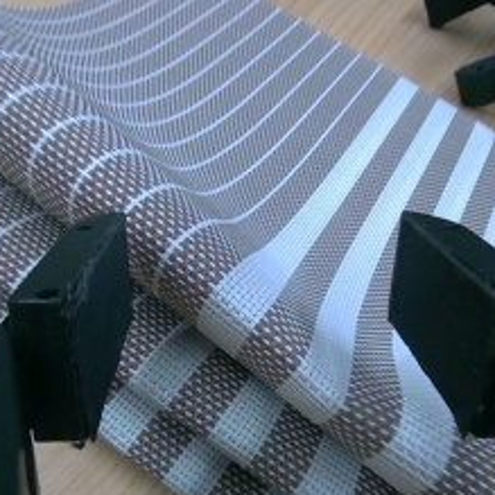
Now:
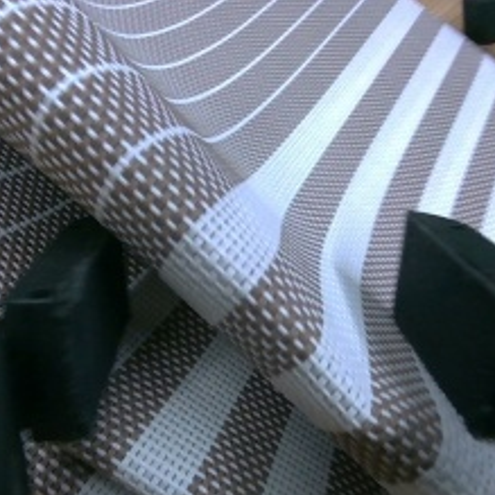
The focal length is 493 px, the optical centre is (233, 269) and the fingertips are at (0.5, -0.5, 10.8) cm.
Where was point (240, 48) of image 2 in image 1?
[259, 141]
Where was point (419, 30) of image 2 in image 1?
[414, 107]
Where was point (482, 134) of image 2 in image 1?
[473, 194]
